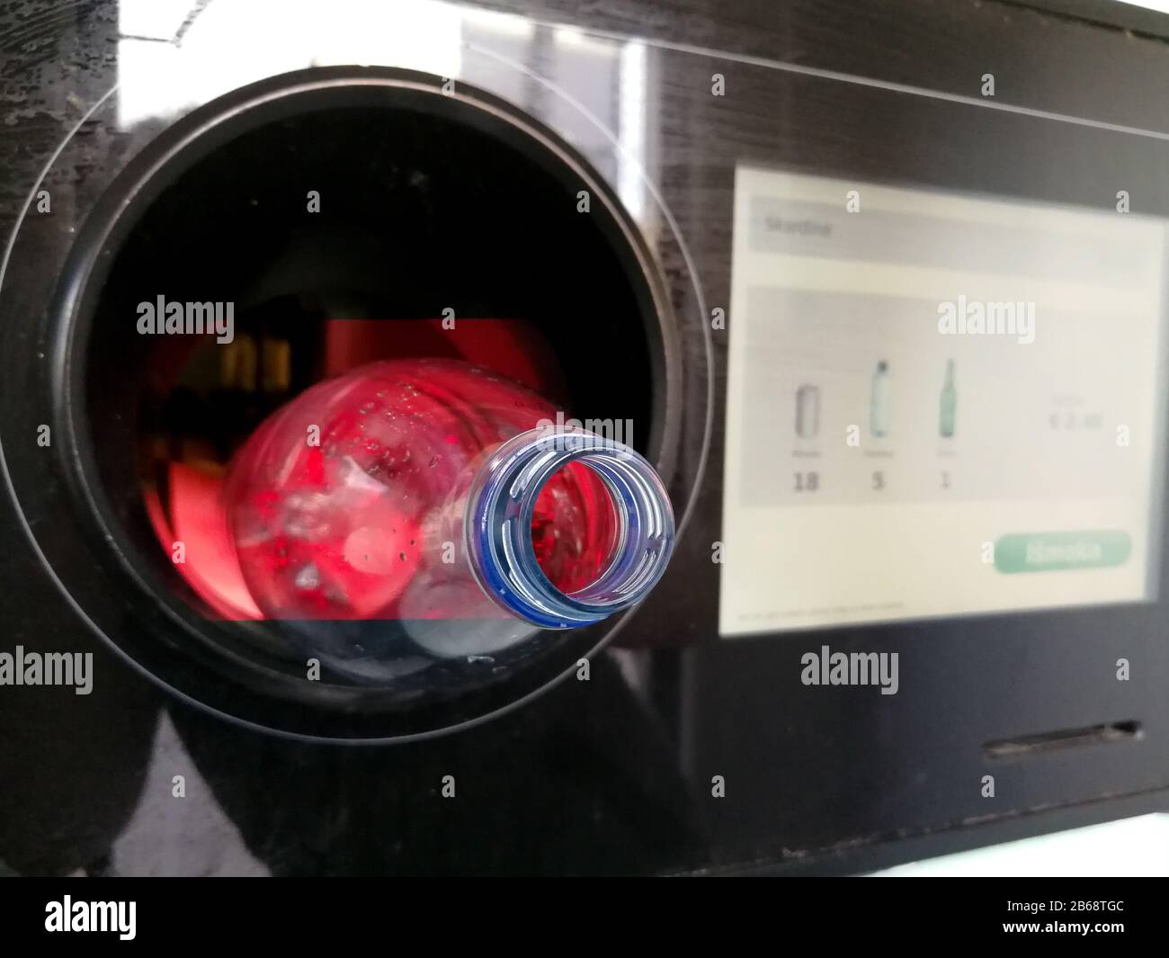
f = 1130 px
Input: What distance separates the plastic bottle near (x=440, y=506) from the camera?
Output: 20.9 centimetres.
Input: Which of point (x=407, y=429) and the bottle mouth opening near (x=517, y=514) is at the front, depth-wise?
Output: The bottle mouth opening near (x=517, y=514).
Input: Report the depth value at point (x=1124, y=179).
Output: 28.3 centimetres.
